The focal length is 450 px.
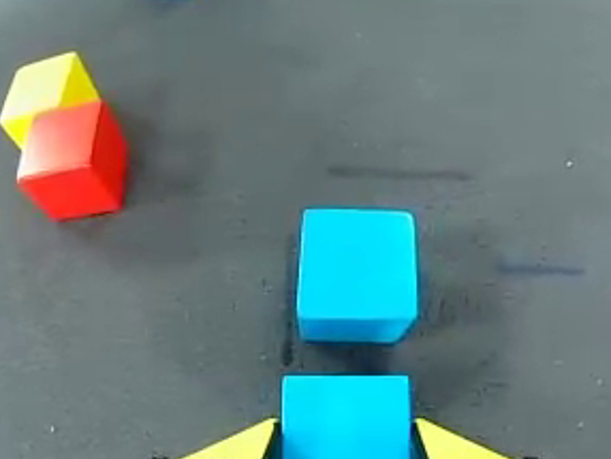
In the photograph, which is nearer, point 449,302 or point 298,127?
point 449,302

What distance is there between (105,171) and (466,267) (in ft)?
0.417

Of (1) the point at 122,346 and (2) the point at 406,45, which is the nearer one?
(1) the point at 122,346

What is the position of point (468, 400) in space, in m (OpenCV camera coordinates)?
(0.049, 0.052, 0.123)

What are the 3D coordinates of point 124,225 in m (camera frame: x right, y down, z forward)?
(-0.065, -0.002, 0.154)

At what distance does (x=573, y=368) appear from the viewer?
125 mm

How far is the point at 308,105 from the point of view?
174 mm

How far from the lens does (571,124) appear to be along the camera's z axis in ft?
0.557

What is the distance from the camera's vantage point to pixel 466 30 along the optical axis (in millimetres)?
196

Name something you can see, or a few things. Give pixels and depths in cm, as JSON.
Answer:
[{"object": "held blue cube", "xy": [345, 417], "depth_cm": 9.6}]

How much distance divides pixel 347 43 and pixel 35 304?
16.6 cm

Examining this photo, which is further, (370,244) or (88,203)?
(88,203)

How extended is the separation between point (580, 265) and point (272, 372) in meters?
0.113

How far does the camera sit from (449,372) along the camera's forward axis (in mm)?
128

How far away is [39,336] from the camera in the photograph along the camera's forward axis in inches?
5.37

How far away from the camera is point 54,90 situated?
0.146 meters

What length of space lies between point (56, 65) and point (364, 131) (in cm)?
12.7

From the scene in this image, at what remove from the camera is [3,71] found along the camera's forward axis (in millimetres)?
199
